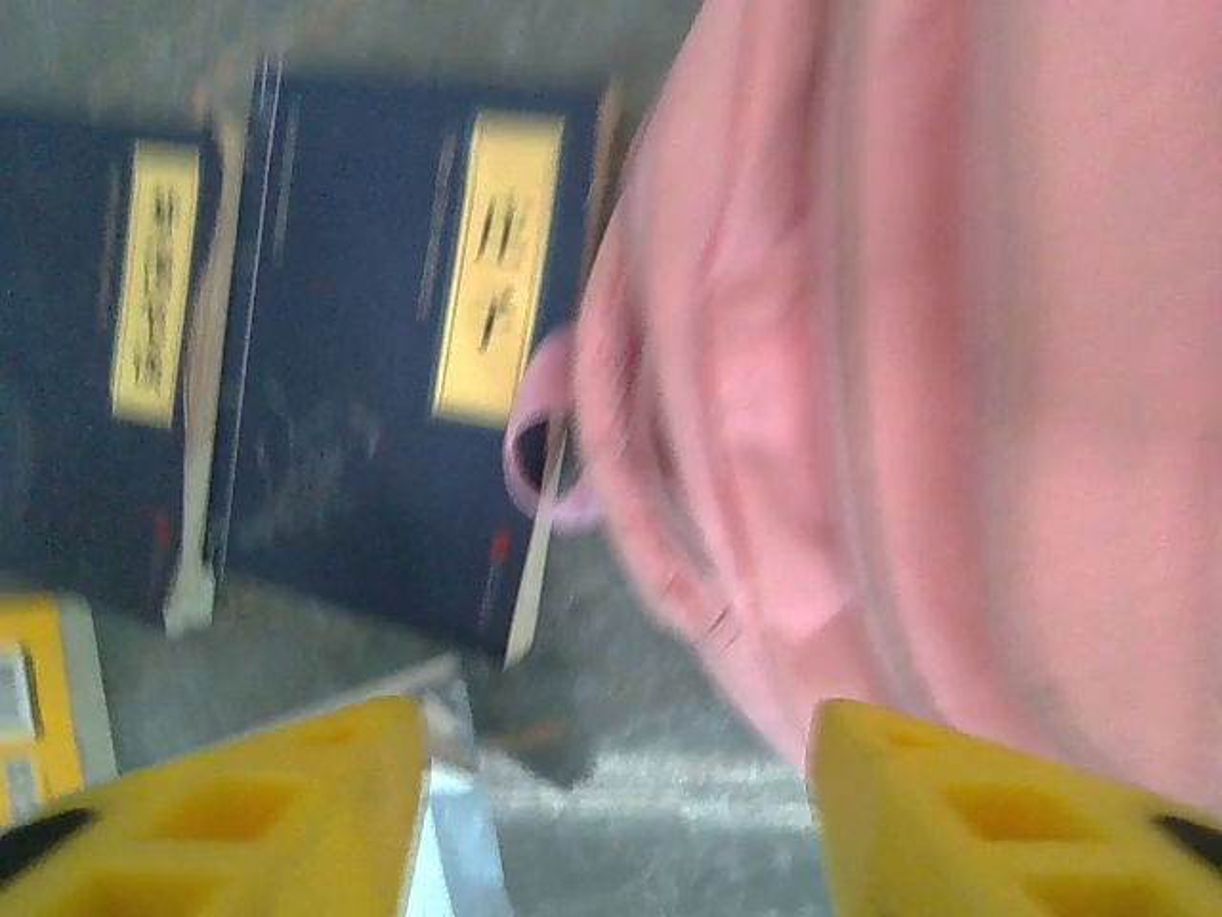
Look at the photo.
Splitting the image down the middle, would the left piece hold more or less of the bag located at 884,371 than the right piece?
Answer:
less
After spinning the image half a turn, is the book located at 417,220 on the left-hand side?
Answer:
no
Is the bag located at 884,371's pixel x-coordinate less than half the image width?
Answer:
no
